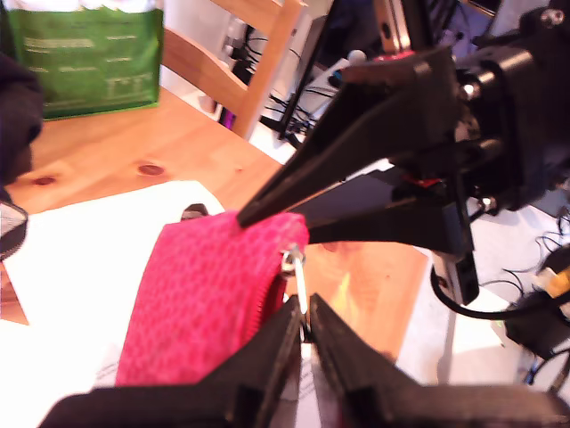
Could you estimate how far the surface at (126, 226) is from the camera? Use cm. 40.6 centimetres.
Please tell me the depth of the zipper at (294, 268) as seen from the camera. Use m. 0.147 metres.
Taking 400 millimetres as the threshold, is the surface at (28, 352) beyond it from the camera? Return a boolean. False
